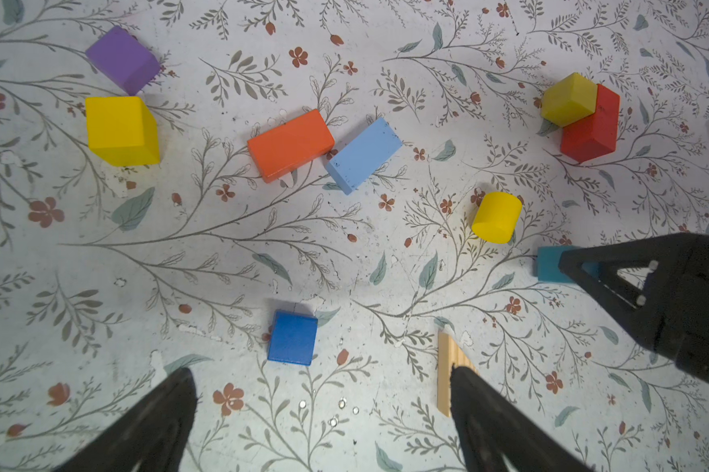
Assess: does a 9 cm forward motion of the gripper take the fingertips past the yellow cylinder located at (499, 209)? Write 1 for yes and 0 for no.
0
To be placed on the blue cube located at (293, 335), does the purple block located at (119, 56) have to go down or up in the frame?
down
Determine whether the yellow cylinder located at (499, 209) lies to the left or right of the gripper fingers in image coordinates.
right
Which direction, right or left, gets the yellow cylinder located at (499, 209) over to the blue cube located at (293, 335)?
left
Is the gripper horizontally offset to the right of the yellow cube located at (121, 124)? Write 1 for yes and 0 for no.
1
Which is it in the photo: is the yellow cylinder located at (499, 209) to the left or to the right of the purple block located at (119, 56)?
right
